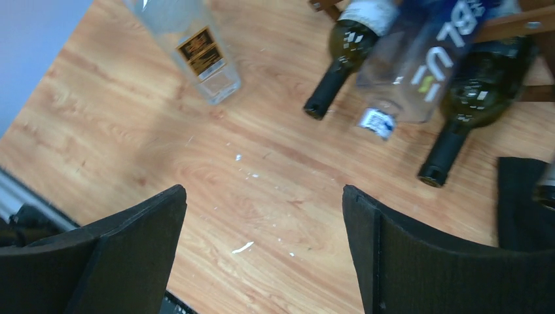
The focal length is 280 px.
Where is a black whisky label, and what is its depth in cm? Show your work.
Location: (199, 50)
Endpoints: (189, 64), (216, 45)
Span in the image = sqrt((216 - 189)^2 + (64 - 45)^2) = 33 px
Real span ≈ 4.2 cm
Distance = focal length * real span / span in the image = 280 * 4.2 / 33 = 35.6 cm
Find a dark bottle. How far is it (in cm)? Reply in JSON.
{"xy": [486, 88], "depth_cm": 28.9}
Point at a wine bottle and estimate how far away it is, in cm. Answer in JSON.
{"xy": [364, 19], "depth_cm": 32.8}
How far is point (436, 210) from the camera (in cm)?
36.7
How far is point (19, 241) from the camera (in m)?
0.401
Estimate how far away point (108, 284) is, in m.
0.080
